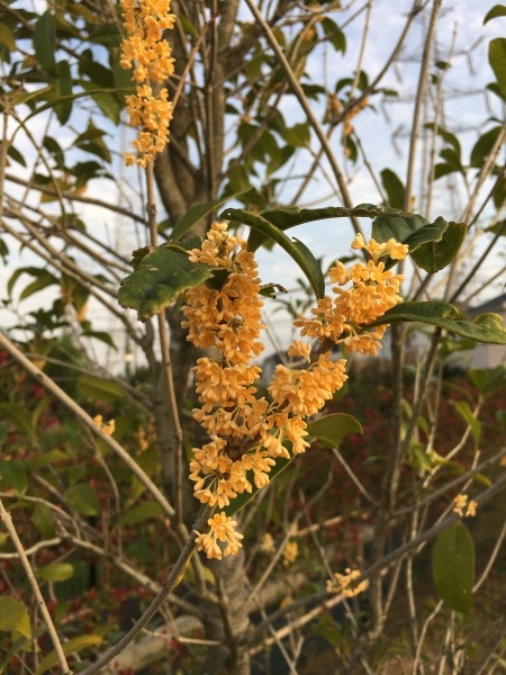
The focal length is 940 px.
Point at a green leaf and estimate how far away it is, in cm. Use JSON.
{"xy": [286, 245], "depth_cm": 40.1}
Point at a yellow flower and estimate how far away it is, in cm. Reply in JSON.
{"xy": [219, 536], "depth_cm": 42.0}
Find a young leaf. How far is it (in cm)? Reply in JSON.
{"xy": [160, 281], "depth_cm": 35.9}
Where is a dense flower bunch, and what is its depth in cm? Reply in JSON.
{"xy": [288, 389], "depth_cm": 39.0}
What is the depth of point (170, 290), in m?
0.35
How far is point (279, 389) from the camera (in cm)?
39.4
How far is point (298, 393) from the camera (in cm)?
38.8
